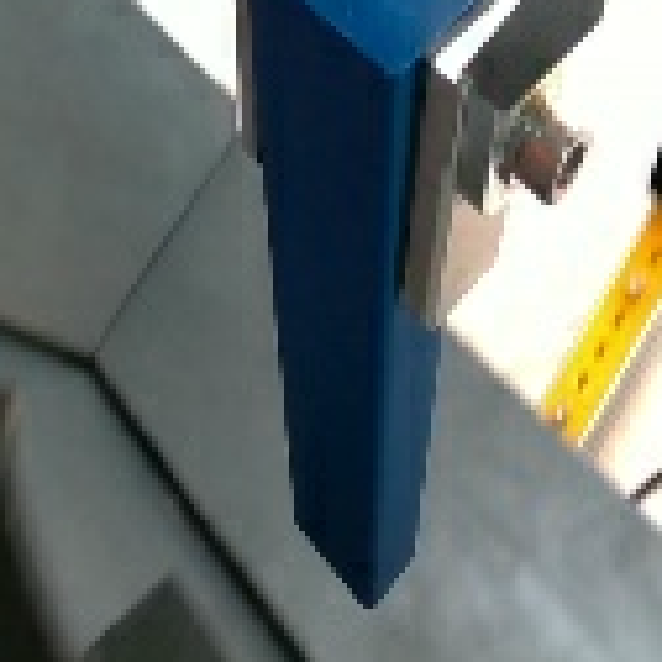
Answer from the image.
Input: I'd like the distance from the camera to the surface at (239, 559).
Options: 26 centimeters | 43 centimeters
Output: 43 centimeters
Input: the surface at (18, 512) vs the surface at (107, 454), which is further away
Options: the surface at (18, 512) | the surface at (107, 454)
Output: the surface at (107, 454)
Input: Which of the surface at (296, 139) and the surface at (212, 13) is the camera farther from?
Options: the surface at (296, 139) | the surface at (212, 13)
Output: the surface at (212, 13)
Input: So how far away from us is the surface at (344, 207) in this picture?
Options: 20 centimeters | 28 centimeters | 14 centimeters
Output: 14 centimeters
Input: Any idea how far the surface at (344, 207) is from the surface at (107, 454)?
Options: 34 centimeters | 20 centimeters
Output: 34 centimeters
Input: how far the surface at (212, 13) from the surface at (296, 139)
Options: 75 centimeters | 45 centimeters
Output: 75 centimeters
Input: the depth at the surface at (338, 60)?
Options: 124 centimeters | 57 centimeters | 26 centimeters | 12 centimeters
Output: 12 centimeters
